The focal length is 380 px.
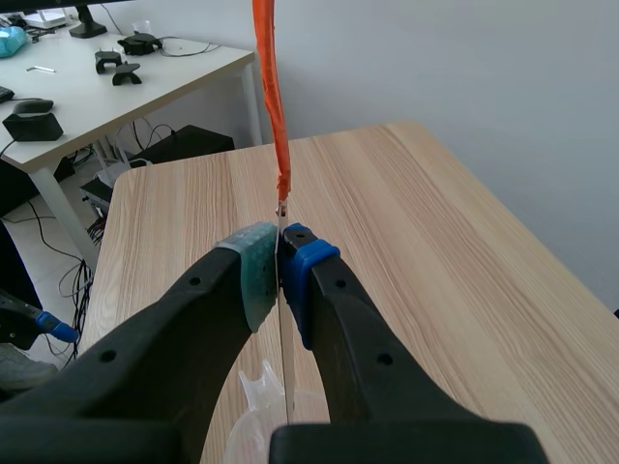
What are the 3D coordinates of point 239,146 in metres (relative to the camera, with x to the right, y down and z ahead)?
(-0.280, -0.307, 1.389)

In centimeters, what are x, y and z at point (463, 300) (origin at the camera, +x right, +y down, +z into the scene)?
(17.7, 8.4, 45.2)

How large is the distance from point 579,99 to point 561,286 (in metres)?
0.50

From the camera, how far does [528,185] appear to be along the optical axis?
0.92 metres

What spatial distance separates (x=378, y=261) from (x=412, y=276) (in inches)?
1.93

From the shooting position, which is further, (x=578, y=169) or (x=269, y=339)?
(x=578, y=169)

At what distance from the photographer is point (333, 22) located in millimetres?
952

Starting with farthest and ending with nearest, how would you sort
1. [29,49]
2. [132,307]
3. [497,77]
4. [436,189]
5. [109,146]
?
[109,146] → [29,49] → [497,77] → [436,189] → [132,307]

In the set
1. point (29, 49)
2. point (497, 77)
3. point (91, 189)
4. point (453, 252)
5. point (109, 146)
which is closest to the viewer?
point (453, 252)

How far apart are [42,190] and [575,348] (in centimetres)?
95.6

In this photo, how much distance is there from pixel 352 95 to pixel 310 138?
37.8 centimetres

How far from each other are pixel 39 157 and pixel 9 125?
11.2cm

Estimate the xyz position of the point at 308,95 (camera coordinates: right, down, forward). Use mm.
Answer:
(-23, -406, 1136)

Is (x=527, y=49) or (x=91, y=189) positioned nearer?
(x=527, y=49)

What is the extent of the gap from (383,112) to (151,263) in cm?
74.6

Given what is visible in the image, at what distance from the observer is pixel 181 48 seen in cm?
119.7

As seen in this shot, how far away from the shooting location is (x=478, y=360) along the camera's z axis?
396mm

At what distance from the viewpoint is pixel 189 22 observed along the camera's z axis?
1222 millimetres

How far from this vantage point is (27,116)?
0.78 meters

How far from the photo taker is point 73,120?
862mm

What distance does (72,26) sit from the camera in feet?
4.87

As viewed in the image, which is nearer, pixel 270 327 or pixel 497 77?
pixel 270 327

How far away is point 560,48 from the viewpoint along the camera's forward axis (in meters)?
0.72
